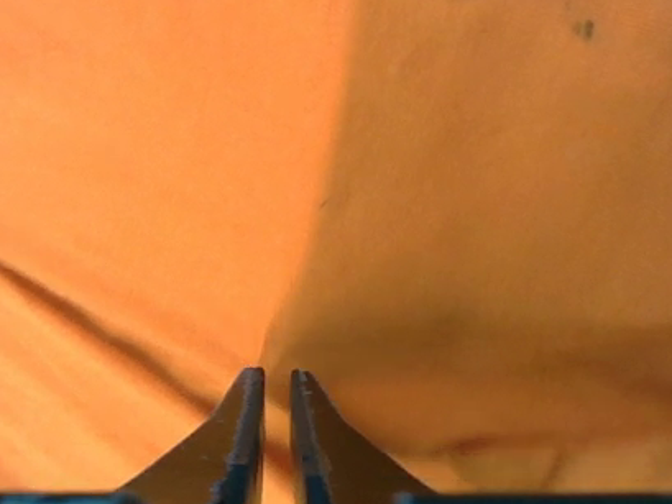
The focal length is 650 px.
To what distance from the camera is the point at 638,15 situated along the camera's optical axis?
0.355 ft

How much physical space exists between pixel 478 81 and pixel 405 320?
0.051m

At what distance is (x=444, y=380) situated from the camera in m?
0.139

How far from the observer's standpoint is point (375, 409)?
146 millimetres

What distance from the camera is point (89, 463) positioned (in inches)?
7.63

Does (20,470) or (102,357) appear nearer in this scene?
(102,357)

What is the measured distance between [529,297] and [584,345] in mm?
13

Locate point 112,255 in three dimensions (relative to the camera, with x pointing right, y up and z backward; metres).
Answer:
(-0.059, -0.001, -0.167)

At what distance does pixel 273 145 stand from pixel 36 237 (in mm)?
82

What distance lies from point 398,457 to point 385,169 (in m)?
0.066

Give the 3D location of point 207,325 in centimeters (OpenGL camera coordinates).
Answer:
(-3.2, -1.9, -16.0)

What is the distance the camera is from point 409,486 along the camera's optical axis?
8.2 centimetres

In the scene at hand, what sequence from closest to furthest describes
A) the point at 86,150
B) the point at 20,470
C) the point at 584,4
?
the point at 584,4 < the point at 86,150 < the point at 20,470

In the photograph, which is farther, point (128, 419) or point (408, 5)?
point (128, 419)

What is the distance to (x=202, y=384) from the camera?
0.544 feet

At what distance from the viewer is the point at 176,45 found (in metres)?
0.140

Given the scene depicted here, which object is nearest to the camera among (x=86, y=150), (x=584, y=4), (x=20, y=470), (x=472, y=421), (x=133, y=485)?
(x=133, y=485)

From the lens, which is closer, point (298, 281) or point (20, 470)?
point (298, 281)

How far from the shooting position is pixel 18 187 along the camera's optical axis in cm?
17.4

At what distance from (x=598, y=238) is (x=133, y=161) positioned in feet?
0.343

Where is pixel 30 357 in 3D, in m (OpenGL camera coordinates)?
(-0.095, -0.032, -0.191)

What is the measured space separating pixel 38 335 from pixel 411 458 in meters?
0.116

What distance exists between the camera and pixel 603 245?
116 mm
